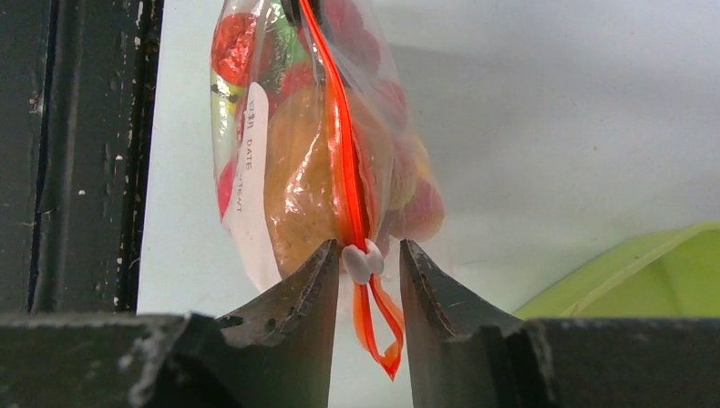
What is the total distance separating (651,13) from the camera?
44.8cm

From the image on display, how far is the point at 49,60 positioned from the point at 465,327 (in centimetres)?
37.3

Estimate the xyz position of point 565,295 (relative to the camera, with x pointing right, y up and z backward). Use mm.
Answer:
(201, -89, -376)

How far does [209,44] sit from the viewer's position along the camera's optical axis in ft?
1.100

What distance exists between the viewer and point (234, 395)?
44 millimetres

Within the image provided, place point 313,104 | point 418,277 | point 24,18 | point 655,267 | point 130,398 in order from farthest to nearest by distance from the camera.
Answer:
point 655,267, point 24,18, point 313,104, point 418,277, point 130,398

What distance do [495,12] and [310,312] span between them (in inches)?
16.30

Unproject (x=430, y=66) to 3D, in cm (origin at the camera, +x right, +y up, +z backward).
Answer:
(7.0, 13.6, -38.4)

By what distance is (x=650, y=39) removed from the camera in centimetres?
45.0

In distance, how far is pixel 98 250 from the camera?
0.318 metres

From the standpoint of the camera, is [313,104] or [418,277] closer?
[418,277]

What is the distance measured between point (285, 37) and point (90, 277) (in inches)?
10.82

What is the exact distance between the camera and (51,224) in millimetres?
309

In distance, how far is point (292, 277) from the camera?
105 millimetres

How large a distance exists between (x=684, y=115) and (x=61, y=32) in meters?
0.653

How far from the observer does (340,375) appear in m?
0.374

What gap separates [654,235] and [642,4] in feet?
0.885

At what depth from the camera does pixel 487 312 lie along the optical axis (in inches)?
3.13

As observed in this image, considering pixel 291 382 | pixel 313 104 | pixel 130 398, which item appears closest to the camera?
pixel 130 398

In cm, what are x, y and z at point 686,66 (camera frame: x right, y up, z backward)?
(40.1, 16.9, -46.5)

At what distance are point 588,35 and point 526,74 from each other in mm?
95

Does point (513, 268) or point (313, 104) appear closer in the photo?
point (313, 104)

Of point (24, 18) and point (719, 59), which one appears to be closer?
point (24, 18)
